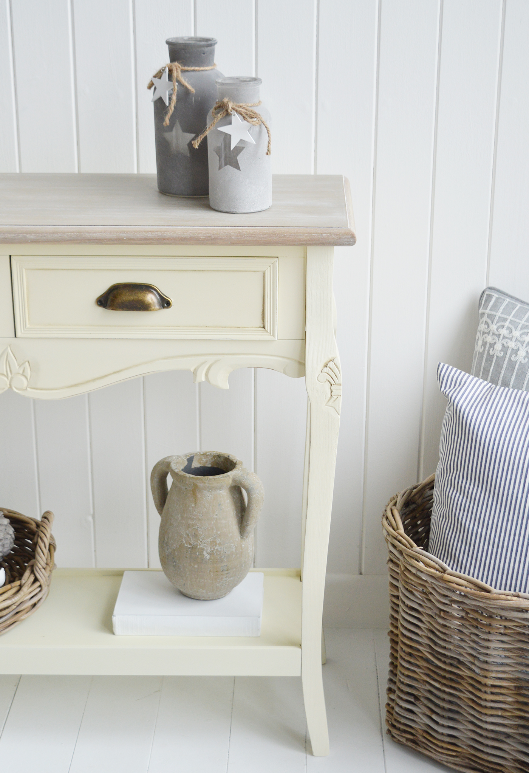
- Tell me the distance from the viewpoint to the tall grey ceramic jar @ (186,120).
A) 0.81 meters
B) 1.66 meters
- B
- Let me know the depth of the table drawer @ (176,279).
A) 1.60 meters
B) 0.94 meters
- A
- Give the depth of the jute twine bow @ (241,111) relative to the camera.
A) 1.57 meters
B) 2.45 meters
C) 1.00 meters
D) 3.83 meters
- A
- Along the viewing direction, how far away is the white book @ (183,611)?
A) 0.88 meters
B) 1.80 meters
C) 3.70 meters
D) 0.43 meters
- B
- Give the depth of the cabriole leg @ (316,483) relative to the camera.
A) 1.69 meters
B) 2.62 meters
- A
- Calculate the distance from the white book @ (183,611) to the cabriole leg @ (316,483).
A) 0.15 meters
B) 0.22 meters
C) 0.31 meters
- C
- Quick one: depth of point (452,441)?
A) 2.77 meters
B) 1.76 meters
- B
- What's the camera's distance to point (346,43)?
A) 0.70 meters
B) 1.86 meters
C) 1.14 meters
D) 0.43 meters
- B
